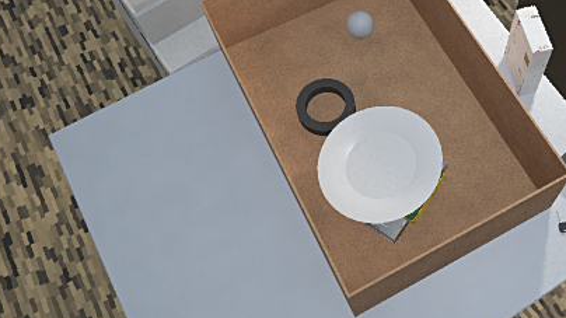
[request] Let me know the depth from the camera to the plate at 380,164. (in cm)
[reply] 118 centimeters, roughly.
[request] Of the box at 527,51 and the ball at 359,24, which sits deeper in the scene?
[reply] I'd go with the ball.
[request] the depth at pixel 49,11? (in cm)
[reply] I'd estimate 266 centimeters.
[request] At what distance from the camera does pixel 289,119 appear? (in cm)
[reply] The depth is 131 centimeters.
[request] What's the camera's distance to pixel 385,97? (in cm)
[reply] That's 129 centimeters.
